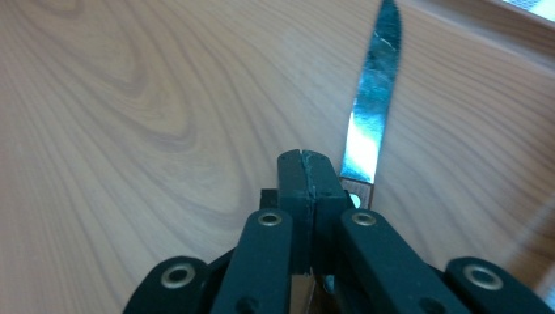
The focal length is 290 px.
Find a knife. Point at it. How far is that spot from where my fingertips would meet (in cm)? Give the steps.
Where the fingertips would meet: at (299, 173), depth ≈ 11.2 cm
Knife: at (372, 98), depth ≈ 12.7 cm
Forward = object depth - fingertip depth = 12.7 - 11.2 = 1.5 cm
Right of the fingertips ≈ 3.4 cm
Down from the fingertips ≈ -3.2 cm
Distance = √(forward² + right² + down²) = √(1.5² + 3.4² + (-3.2)²) = 4.9 cm
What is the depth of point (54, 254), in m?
0.120
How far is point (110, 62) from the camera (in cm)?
16.2
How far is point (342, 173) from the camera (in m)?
0.102
